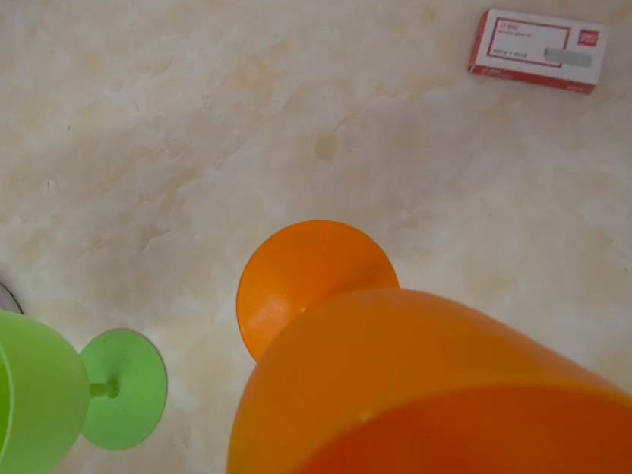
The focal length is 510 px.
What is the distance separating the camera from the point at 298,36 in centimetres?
38.2

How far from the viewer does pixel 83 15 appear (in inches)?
16.09

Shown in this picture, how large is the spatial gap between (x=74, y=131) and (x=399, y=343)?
374 mm

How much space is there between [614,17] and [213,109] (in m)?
0.265

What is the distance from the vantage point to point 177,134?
0.375 m

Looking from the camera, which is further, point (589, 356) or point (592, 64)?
point (592, 64)

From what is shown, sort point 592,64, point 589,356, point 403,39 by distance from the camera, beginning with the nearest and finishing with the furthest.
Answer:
point 589,356 < point 592,64 < point 403,39

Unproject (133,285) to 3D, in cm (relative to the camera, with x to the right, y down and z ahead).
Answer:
(-13.4, 3.4, 35.4)

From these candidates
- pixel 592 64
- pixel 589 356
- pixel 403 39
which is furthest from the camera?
pixel 403 39

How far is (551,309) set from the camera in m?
0.327

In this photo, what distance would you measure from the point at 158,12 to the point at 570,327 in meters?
0.358

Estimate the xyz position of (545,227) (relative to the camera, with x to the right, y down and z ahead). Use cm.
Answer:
(13.2, -0.6, 33.7)

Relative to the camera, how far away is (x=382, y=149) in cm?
35.7

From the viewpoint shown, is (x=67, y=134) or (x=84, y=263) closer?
(x=84, y=263)

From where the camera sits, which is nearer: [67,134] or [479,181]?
[479,181]

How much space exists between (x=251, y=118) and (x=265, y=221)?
7.4 cm

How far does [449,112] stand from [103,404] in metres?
0.299

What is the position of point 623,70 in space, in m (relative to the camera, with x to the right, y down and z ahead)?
(0.183, -0.097, 0.352)

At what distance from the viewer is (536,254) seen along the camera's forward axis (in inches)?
13.17

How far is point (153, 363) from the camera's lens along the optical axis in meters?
0.340

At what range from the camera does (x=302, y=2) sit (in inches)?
15.24

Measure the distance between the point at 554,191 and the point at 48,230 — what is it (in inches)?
13.87

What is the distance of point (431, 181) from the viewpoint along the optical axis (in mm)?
349
